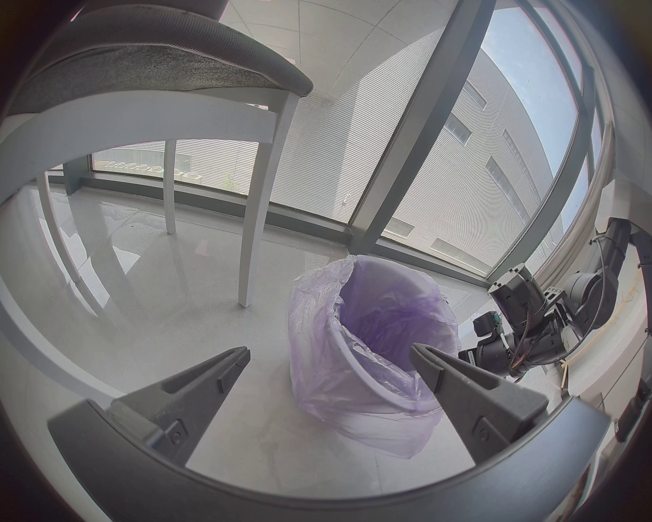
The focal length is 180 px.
the spot at [269, 178] or the spot at [473, 197] in front = spot at [269, 178]
measured depth of the spot at [221, 175] (millimetres) = 585
the spot at [410, 292] depth value (millimetres) = 262
the spot at [192, 247] z distance from camera (millimetres) = 441
less depth (the spot at [322, 154] vs the spot at [453, 186]) = spot at [322, 154]
